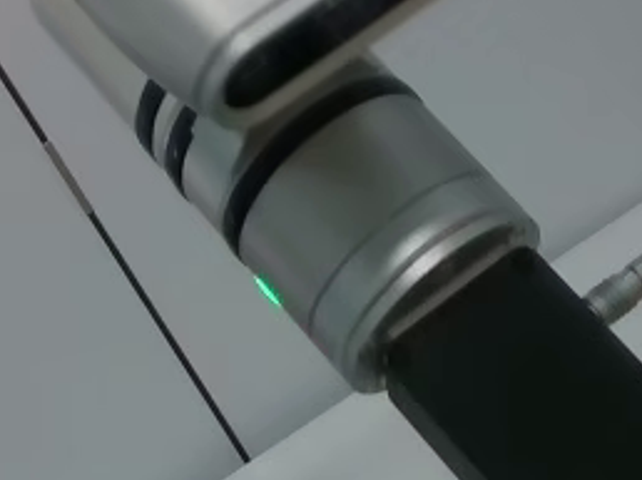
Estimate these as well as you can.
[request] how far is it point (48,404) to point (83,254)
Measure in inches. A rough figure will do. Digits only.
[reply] 3
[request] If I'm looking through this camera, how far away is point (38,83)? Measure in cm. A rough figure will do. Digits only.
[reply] 80
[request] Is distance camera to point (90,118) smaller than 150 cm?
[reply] yes
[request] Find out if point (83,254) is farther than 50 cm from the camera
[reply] yes
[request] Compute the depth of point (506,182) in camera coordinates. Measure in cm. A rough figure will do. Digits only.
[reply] 88
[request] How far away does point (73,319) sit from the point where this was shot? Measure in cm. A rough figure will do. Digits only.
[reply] 82
